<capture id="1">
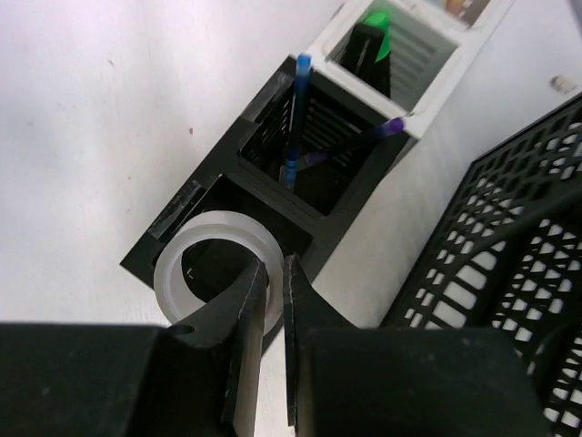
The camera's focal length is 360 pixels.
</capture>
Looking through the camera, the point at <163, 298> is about 5.8 in away.
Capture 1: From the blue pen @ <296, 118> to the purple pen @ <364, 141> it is 2.2 in.
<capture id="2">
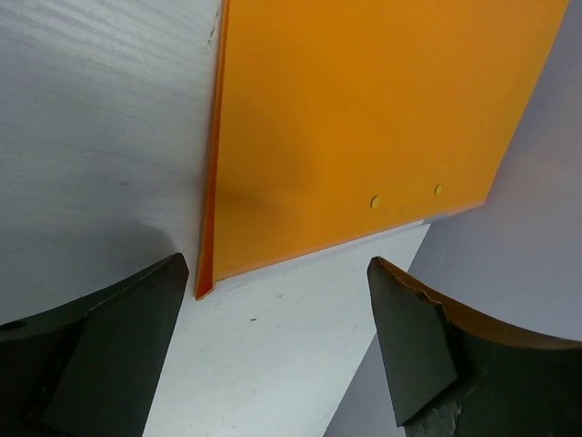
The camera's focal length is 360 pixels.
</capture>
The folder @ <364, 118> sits 7.3 in from the camera.
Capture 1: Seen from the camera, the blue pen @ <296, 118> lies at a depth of 10.7 in.
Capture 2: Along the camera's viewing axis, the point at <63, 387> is 2.7 in out.
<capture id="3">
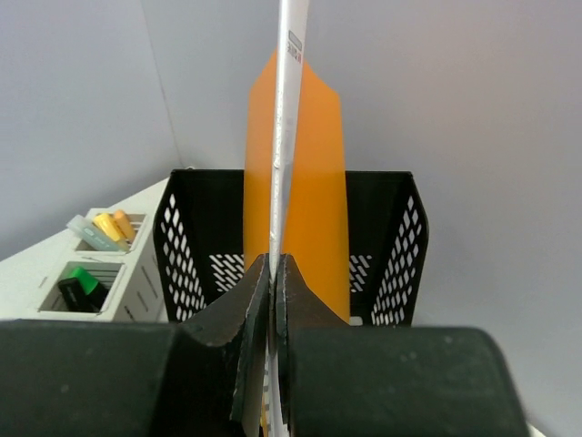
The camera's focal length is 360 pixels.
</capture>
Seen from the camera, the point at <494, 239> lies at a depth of 14.7 in.
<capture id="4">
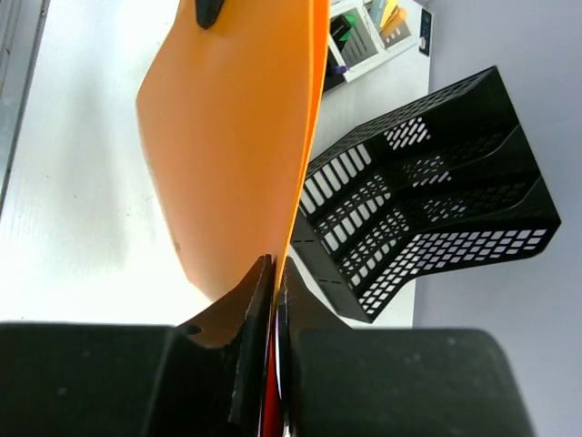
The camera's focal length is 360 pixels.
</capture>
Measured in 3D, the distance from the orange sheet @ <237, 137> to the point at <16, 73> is 16.7 in.
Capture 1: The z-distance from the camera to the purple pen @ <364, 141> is 10.2 in.
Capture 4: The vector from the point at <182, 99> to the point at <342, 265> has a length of 18.2 in.
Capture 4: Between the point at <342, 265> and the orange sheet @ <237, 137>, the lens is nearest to the orange sheet @ <237, 137>.
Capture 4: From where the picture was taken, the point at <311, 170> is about 23.0 in away.
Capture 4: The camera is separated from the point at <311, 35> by 4.9 in.
